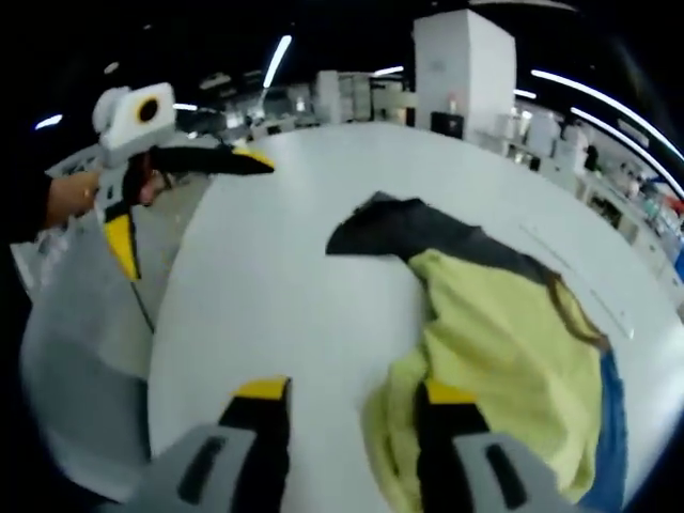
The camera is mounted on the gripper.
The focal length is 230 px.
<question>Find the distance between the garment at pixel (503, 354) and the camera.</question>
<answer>14.3 cm</answer>
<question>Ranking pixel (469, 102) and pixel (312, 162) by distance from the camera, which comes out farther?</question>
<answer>pixel (469, 102)</answer>
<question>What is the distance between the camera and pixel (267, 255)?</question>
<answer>26.9 cm</answer>
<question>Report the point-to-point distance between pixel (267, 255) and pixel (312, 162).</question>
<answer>42.8 cm</answer>
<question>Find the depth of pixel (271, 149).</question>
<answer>84.8 cm</answer>
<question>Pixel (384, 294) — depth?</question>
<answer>21.5 cm</answer>
